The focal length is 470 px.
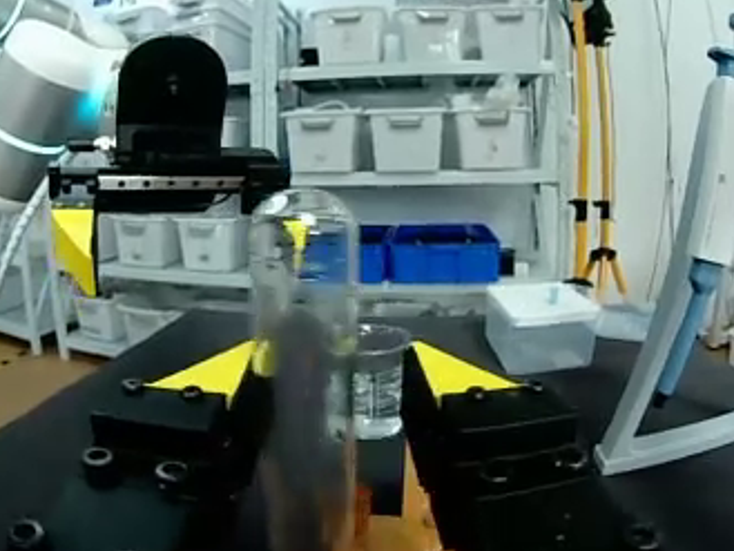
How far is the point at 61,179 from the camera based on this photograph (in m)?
0.209

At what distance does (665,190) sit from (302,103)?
1980mm

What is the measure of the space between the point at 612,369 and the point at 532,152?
1.765 meters

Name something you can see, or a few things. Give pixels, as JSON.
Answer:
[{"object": "small beaker", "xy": [382, 382]}, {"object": "clear test tube", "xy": [300, 324]}]

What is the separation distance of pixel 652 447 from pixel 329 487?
0.917 ft

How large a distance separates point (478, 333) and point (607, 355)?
177mm

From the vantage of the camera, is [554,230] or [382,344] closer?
[382,344]

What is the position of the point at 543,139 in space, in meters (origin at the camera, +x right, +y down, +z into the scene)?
(0.805, -0.582, 1.957)

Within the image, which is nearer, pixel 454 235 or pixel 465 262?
pixel 465 262

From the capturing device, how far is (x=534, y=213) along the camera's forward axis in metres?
2.200

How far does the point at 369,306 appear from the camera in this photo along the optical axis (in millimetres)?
2182

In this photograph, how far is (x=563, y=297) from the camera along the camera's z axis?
19.99 inches

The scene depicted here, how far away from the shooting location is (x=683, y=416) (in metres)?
0.334

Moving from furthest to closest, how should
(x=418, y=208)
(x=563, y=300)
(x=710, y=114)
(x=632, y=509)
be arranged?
1. (x=418, y=208)
2. (x=563, y=300)
3. (x=632, y=509)
4. (x=710, y=114)

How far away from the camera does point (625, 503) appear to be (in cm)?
25.3

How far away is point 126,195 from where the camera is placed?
0.243m

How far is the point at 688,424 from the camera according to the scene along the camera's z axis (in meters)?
0.319

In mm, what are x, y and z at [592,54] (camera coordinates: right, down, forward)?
(1108, -996, 1890)
